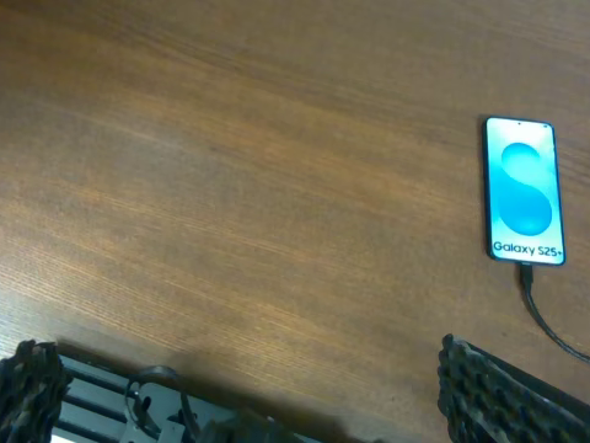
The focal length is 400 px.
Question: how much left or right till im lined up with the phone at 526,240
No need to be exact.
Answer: Close to 27 cm right.

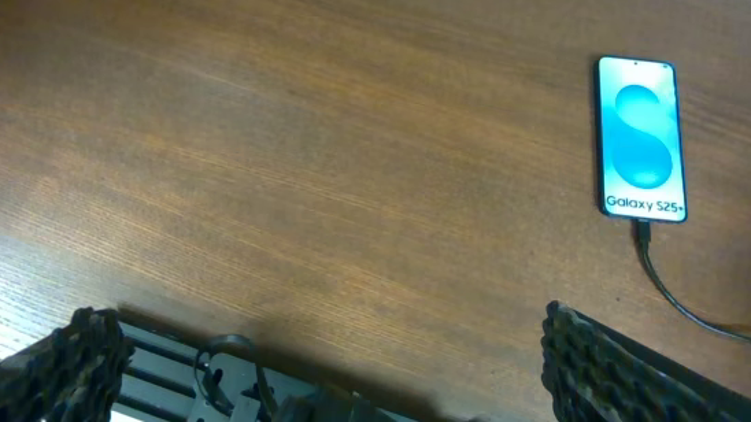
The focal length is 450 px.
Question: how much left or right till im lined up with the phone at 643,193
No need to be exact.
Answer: Close to 27 cm right.

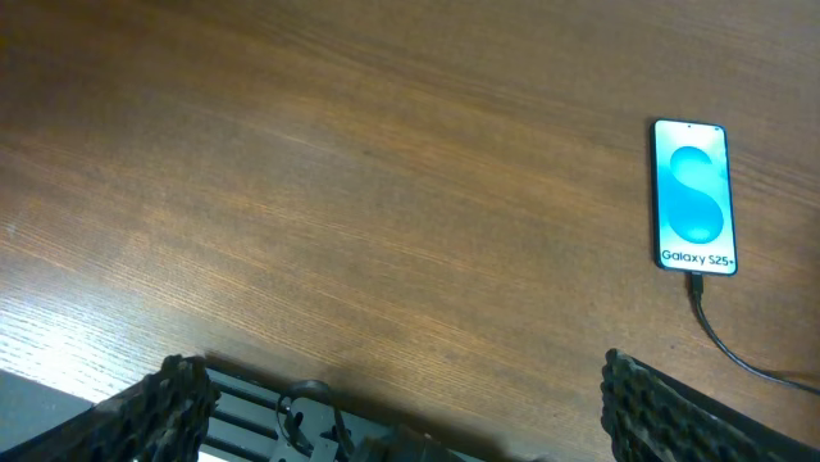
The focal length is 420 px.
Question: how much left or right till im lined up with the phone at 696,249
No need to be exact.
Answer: Close to 27 cm right.

